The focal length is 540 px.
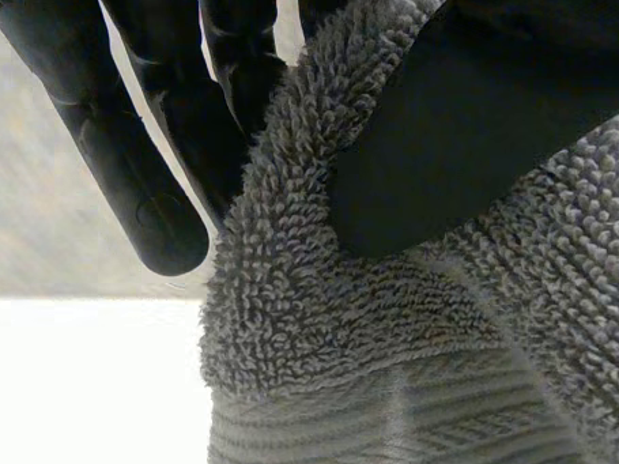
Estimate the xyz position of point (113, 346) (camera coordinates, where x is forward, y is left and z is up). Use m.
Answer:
(0.528, 0.195, -0.114)

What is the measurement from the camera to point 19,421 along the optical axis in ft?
1.322

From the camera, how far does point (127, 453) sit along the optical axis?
37.9 centimetres

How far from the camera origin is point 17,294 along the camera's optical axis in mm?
616

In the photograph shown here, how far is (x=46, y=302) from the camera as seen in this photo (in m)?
0.613

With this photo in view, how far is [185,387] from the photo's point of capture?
469 millimetres

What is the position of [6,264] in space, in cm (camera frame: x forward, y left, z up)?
(61.0, 34.7, -3.8)

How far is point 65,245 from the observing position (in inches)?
24.59

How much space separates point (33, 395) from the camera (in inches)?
17.10

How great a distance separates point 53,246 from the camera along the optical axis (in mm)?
621

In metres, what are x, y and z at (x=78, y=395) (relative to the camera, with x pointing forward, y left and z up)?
(0.442, 0.194, -0.138)

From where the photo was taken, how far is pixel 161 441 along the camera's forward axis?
395 mm
